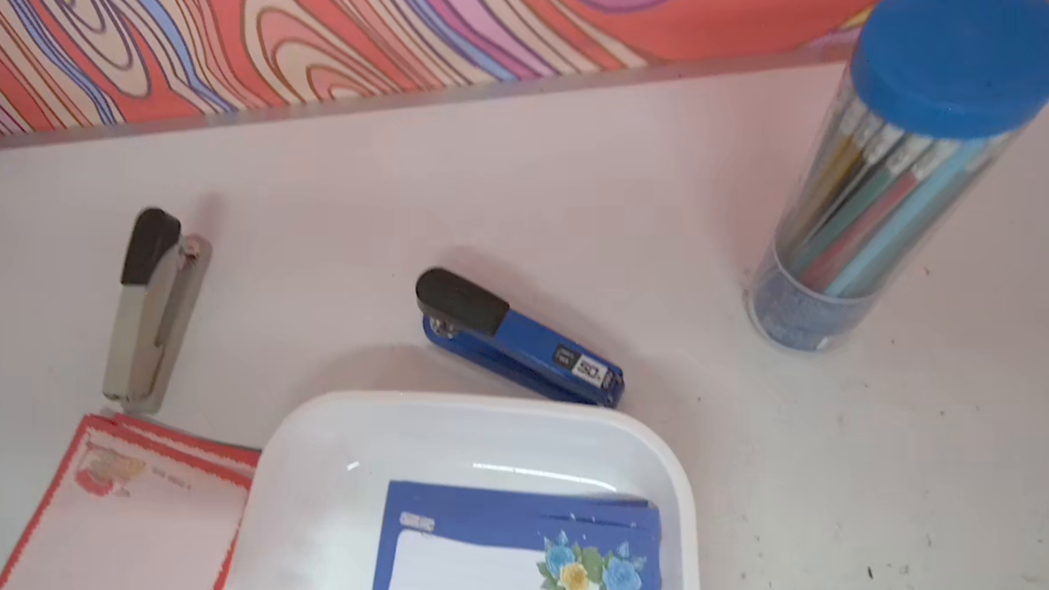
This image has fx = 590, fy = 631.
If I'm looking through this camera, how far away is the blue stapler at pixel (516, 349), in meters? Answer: 0.391m
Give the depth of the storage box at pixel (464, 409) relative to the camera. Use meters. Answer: 0.357m
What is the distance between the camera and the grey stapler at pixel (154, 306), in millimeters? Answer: 477mm
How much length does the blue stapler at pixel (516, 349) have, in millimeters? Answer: 151mm
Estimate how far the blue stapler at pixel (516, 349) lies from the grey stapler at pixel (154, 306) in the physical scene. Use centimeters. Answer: 29.7cm
